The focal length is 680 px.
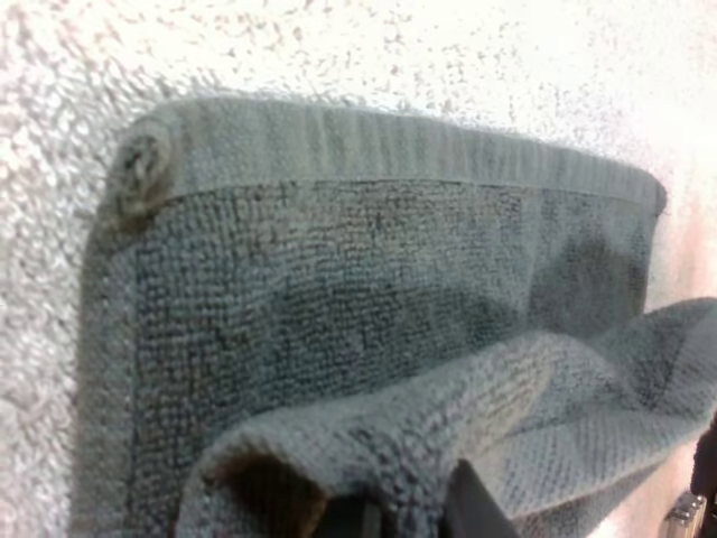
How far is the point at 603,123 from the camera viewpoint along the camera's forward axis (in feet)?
0.801

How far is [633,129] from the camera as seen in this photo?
0.286 meters

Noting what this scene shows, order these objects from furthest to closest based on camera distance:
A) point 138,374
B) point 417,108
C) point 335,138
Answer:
point 417,108
point 335,138
point 138,374

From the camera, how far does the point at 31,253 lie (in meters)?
0.094

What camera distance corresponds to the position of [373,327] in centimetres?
12.5

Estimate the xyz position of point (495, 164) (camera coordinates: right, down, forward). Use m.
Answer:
(0.028, -0.026, 0.153)

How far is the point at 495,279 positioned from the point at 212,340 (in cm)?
8.3

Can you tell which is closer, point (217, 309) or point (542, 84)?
point (217, 309)

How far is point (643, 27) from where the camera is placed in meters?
0.274

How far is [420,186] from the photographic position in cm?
13.1

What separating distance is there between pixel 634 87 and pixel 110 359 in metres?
0.253

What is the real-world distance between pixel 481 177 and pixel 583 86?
10.8cm

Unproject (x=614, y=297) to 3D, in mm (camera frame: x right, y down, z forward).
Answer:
(83, 6, 235)

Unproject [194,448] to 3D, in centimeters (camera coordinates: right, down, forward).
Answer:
(-2.5, 2.4, 9.6)

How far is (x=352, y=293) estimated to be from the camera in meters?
0.119

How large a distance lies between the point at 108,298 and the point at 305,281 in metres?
0.033

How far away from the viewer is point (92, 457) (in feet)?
0.282

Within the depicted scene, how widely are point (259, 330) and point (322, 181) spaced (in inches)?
1.01

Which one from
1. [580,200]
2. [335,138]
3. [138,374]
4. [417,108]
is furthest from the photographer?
[580,200]

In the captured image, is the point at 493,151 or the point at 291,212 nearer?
the point at 291,212

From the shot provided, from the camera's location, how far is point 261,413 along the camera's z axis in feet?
0.344

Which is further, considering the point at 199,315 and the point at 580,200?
the point at 580,200

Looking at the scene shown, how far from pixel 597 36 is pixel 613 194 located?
6.1 cm
